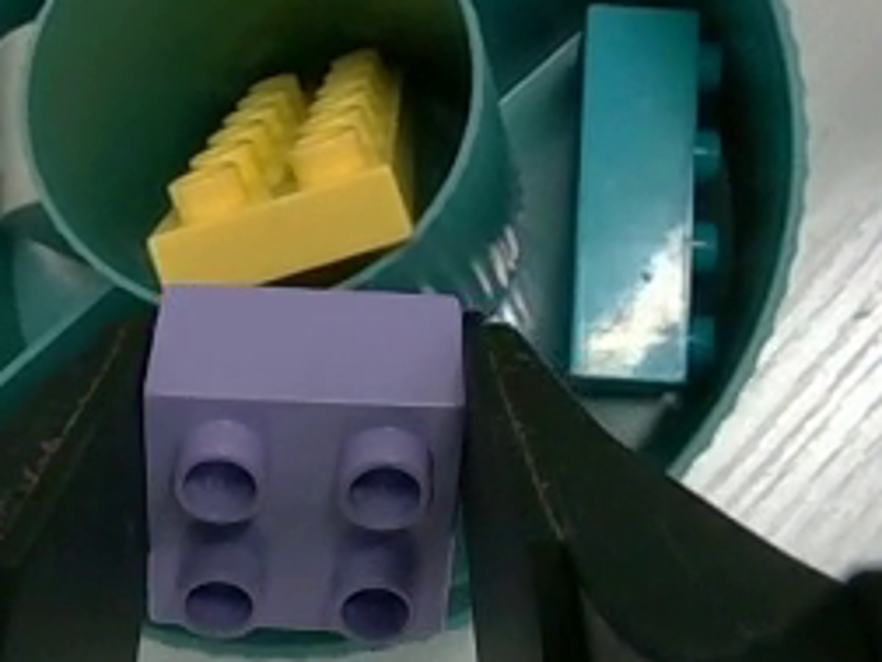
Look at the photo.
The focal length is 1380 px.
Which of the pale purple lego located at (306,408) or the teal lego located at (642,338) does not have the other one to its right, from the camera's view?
the teal lego
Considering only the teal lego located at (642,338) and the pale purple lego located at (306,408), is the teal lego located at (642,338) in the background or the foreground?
the background
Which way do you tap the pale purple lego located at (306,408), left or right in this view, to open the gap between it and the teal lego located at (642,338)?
left
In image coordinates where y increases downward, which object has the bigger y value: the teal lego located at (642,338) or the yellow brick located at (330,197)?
the teal lego
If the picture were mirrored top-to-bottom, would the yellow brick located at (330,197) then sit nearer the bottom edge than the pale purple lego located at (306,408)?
yes
